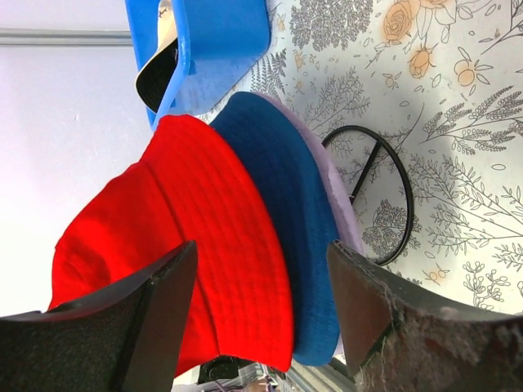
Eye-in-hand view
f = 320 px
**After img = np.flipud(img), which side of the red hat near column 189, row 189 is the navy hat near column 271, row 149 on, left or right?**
right

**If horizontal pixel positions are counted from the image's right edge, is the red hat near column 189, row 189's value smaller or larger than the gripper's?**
larger

